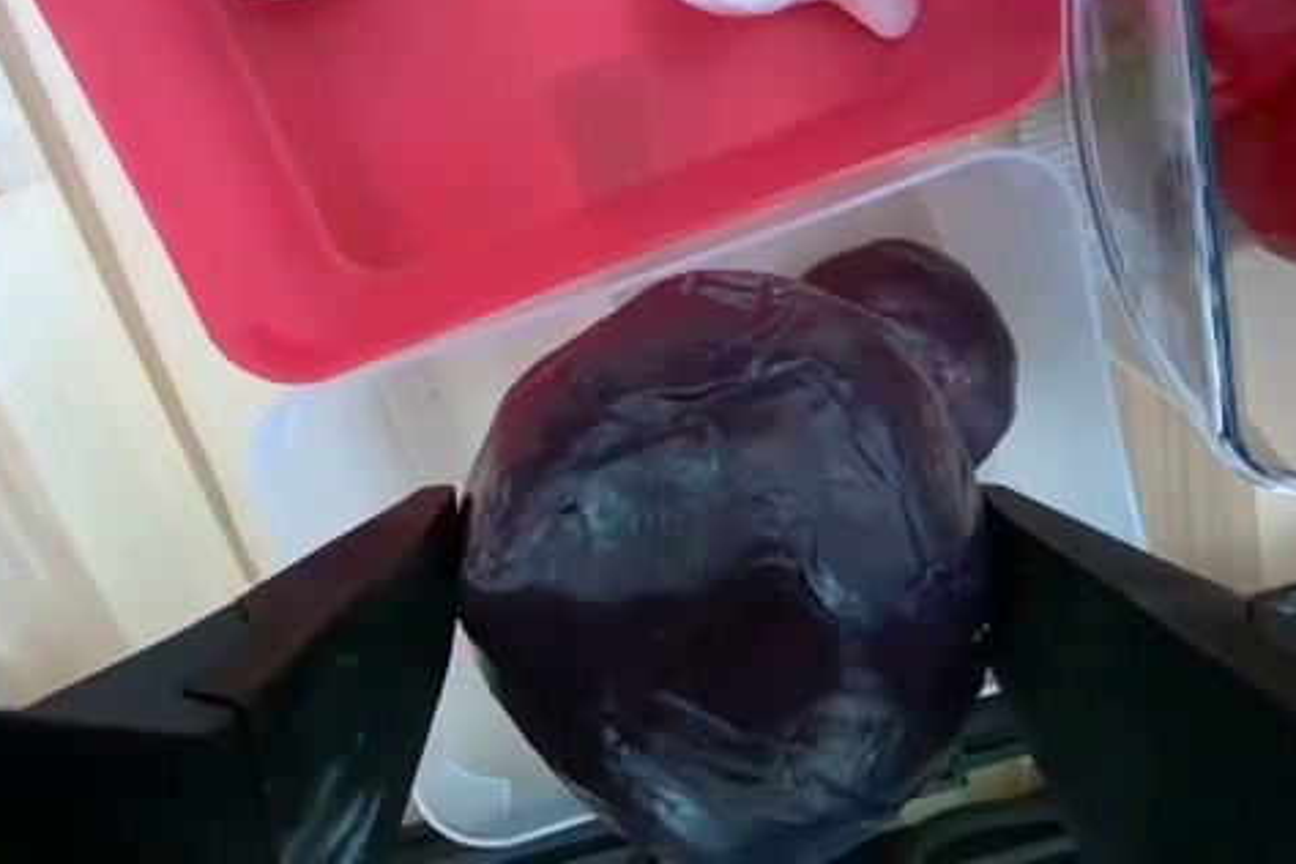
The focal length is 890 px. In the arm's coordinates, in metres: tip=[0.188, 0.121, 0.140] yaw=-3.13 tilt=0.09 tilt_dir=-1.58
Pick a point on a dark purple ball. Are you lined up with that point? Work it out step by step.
Dark purple ball: pixel (720, 537)
Where the gripper would land: (718, 532)
Offset right in the image ≈ -0.002 m
Offset up in the image ≈ 0.009 m
Image right, in the arm's axes = (cos(yaw), sin(yaw)) = (cos(-3.13), sin(-3.13)) = (-1.000, -0.012)
Image up, in the arm's axes = (-sin(yaw), cos(yaw)) = (0.012, -1.000)
Move = offset right · image right + offset up · image up = -0.002 · (-1.000, -0.012) + 0.009 · (0.012, -1.000) = (0.002, -0.009) m
Goal = tip + move = (0.188, 0.121) + (0.002, -0.009) = (0.190, 0.112) m
Distance to move = √(0.002² + (-0.009)²) = 0.009 m
Lined up (within 0.02 m)? 0.009 < 0.02, so yes
